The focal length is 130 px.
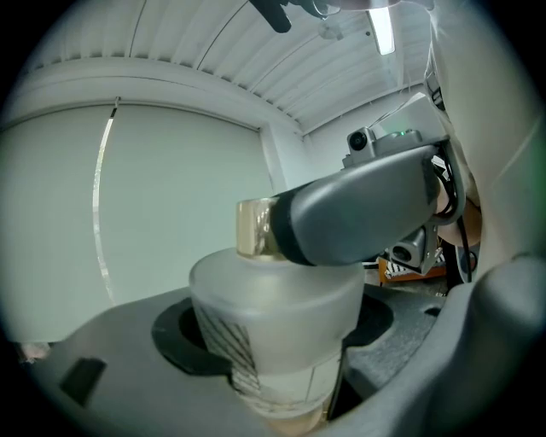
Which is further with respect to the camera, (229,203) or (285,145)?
(285,145)

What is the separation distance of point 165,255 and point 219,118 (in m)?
1.64

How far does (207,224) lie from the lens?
1.06 m

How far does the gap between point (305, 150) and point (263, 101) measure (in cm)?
116.1

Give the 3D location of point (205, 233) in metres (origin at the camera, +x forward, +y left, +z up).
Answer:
(1.027, 0.605, -0.148)

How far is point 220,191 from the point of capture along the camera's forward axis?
1208 millimetres

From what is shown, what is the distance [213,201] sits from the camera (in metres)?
1.14

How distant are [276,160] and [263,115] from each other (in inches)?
28.44

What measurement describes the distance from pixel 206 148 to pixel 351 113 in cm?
253.0

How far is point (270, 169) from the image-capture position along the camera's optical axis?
1769 millimetres

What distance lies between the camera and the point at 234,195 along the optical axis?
1315mm

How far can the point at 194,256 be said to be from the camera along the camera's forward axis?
3.011ft

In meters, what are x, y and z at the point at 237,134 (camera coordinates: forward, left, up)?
(1.500, 0.498, 1.086)

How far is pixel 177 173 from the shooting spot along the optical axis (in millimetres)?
932

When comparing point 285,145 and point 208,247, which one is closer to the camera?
point 208,247

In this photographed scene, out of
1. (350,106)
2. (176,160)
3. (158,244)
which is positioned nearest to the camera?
(158,244)

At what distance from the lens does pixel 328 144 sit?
2.14 metres
